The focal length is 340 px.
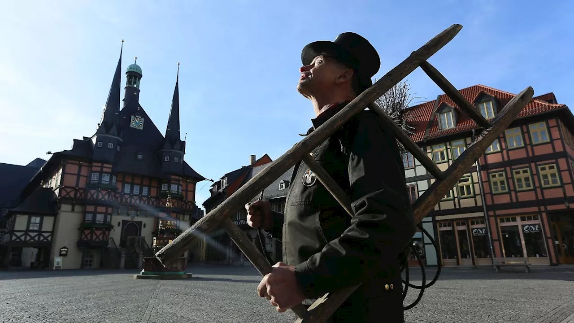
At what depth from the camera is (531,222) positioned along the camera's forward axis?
1806 cm

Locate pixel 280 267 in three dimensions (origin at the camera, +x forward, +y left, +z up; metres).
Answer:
(1.14, 0.02, -0.35)

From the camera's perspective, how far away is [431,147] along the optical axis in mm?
22234

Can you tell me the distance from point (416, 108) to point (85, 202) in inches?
1049

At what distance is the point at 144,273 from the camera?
14.9 m

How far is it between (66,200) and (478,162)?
28.8 metres

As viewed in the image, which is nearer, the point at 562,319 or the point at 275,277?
the point at 275,277

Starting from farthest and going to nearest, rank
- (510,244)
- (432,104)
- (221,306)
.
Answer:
(432,104), (510,244), (221,306)

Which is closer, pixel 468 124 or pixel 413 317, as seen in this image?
pixel 413 317

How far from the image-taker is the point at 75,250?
25.6m

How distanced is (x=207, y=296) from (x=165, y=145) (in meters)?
26.6

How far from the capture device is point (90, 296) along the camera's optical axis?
27.1ft

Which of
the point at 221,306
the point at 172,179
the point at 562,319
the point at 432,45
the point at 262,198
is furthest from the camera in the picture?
the point at 172,179

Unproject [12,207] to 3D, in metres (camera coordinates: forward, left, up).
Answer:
(36.97, 29.96, -5.02)

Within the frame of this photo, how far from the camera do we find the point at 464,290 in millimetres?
8812

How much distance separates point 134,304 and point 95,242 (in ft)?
73.6

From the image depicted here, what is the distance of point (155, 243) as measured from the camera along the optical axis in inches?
670

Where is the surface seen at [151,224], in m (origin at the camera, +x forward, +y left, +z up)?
(29.38, 11.74, -5.43)

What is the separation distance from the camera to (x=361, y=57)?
6.03 feet

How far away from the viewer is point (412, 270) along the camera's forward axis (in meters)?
18.3

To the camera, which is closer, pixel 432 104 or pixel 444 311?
pixel 444 311

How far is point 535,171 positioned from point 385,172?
2160 centimetres

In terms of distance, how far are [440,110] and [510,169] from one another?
5.63 metres
